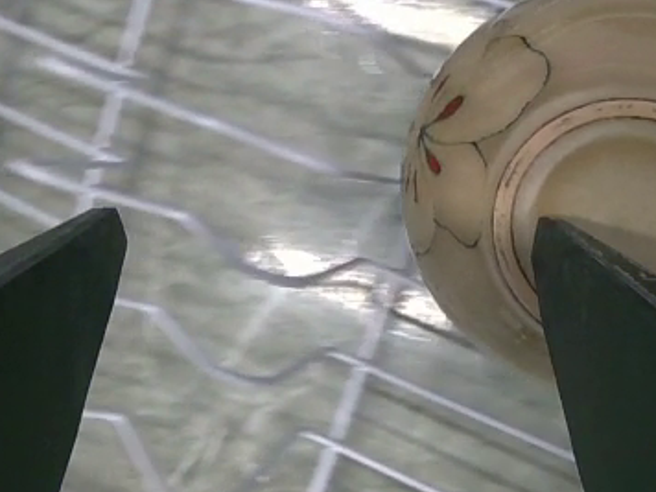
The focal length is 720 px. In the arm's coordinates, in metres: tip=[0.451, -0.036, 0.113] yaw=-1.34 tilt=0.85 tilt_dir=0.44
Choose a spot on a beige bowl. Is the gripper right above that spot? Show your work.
Beige bowl: at (625, 111)
Where the gripper would land: (405, 182)
Offset right in the picture ~ 0.060 m
Offset up in the picture ~ 0.026 m
Picture right, in the arm's axes = (cos(yaw), sin(yaw)) = (cos(-1.34), sin(-1.34)) = (0.229, -0.973)
Picture up, in the arm's axes = (-sin(yaw), cos(yaw)) = (0.973, 0.229)
Move = offset right * picture right + offset up * picture up = 0.060 * (0.229, -0.973) + 0.026 * (0.973, 0.229) = (0.039, -0.052) m
Target = tip + move = (0.451, -0.036) + (0.039, -0.052) = (0.490, -0.088) m
Length of the move = sqrt(0.039**2 + (-0.052)**2) = 0.065 m
Lined up (within 0.02 m)? 0.065 >= 0.02, so no
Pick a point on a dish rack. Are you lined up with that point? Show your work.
Dish rack: at (199, 48)
Where the gripper would land: (405, 182)
Offset right in the picture ~ -0.075 m
Offset up in the picture ~ 0.045 m
Picture right, in the arm's axes = (cos(yaw), sin(yaw)) = (cos(-1.34), sin(-1.34)) = (0.229, -0.973)
Picture up, in the arm's axes = (-sin(yaw), cos(yaw)) = (0.973, 0.229)
Move = offset right * picture right + offset up * picture up = -0.075 * (0.229, -0.973) + 0.045 * (0.973, 0.229) = (0.027, 0.083) m
Target = tip + move = (0.451, -0.036) + (0.027, 0.083) = (0.478, 0.047) m
Length of the move = sqrt(0.027**2 + 0.083**2) = 0.087 m
Lined up (within 0.02 m)? 0.087 >= 0.02, so no
